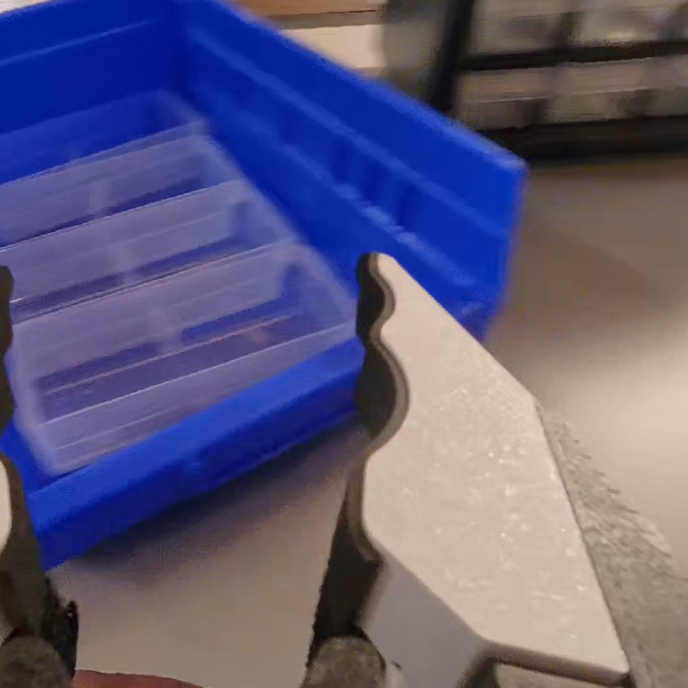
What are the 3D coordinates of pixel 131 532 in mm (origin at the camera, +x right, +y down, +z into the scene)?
(-85, 75, 235)

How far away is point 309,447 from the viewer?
27.2cm

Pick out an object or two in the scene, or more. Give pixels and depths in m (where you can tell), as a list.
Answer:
- blue bin (353, 146): 0.296 m
- drawers (152, 275)

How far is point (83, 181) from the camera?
34.2 centimetres

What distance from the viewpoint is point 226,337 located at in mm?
298

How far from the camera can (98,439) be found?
0.809ft

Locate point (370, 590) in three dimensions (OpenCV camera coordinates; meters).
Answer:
(0.002, 0.028, 0.074)

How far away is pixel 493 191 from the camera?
9.69 inches

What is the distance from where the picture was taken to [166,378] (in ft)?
0.916

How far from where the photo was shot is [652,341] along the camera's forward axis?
13.27 inches

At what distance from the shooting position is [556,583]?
0.075 meters
